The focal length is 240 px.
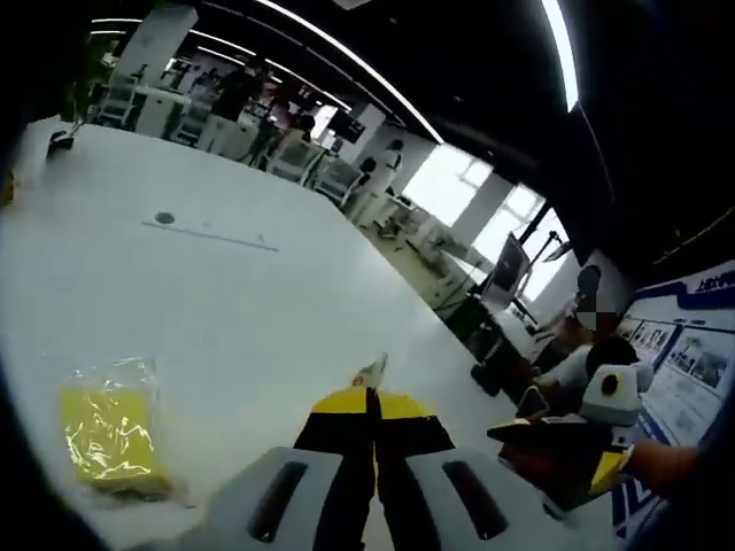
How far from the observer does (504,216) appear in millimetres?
4264

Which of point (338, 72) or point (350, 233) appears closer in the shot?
point (350, 233)

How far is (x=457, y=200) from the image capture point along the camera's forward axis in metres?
4.855

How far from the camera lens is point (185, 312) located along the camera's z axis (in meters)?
0.227

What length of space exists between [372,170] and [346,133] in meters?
0.797

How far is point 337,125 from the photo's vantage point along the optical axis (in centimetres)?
303.5

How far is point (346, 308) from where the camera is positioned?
462mm

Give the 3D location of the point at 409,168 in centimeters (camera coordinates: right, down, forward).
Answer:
(89.7, -262.1, 543.4)

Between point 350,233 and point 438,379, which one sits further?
point 350,233

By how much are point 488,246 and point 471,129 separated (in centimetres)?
232.1

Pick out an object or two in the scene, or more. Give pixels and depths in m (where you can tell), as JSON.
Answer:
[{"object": "crinkled clear bag", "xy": [106, 432]}, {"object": "white table", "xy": [230, 299], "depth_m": 0.297}]

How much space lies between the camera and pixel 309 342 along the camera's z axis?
1.085ft

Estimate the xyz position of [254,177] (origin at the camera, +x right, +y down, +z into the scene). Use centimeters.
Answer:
(-43.8, -36.9, 77.5)

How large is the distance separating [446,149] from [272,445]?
20.208ft

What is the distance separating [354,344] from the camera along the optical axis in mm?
387

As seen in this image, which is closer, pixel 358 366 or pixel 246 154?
pixel 358 366

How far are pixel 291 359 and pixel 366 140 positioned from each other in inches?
270.41

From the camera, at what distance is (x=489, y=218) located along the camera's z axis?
174.73 inches
